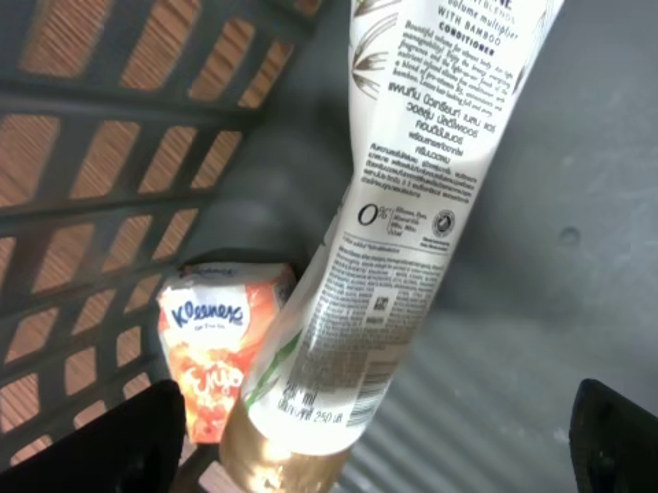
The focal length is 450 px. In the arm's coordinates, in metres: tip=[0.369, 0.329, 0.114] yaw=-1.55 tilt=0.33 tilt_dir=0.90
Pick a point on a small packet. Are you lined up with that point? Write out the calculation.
Small packet: pixel (222, 300)
Going straight down, the gripper lands at: (404, 323)
Offset right in the image ~ -0.078 m
Offset up in the image ~ -0.008 m (measured in the arm's xy plane; from this camera angle, the point appears above the landing spot)
Image right, in the arm's axes = (cos(yaw), sin(yaw)) = (cos(-1.55), sin(-1.55)) = (0.021, -1.000)
Image up, in the arm's axes = (-sin(yaw), cos(yaw)) = (1.000, 0.021)
Move = offset right * image right + offset up * image up = -0.078 * (0.021, -1.000) + (-0.008) * (1.000, 0.021) = (-0.010, 0.078) m
New position = tip + move = (0.369, 0.329) + (-0.010, 0.078) = (0.359, 0.407) m
Length of the move = sqrt((-0.010)**2 + 0.078**2) = 0.079 m
Lined up (within 0.02 m)? 0.079 >= 0.02, so no
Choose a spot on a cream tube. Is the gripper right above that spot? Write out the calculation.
Cream tube: pixel (442, 52)
Going straight down, the gripper lands at: (404, 323)
Offset right in the image ~ 0.008 m
Offset up in the image ~ 0.077 m
Image right, in the arm's axes = (cos(yaw), sin(yaw)) = (cos(-1.55), sin(-1.55)) = (0.021, -1.000)
Image up, in the arm's axes = (-sin(yaw), cos(yaw)) = (1.000, 0.021)
Move = offset right * image right + offset up * image up = 0.008 * (0.021, -1.000) + 0.077 * (1.000, 0.021) = (0.077, -0.006) m
New position = tip + move = (0.369, 0.329) + (0.077, -0.006) = (0.446, 0.323) m
Length of the move = sqrt(0.077**2 + (-0.006)**2) = 0.077 m
Lined up (within 0.02 m)? 0.077 >= 0.02, so no
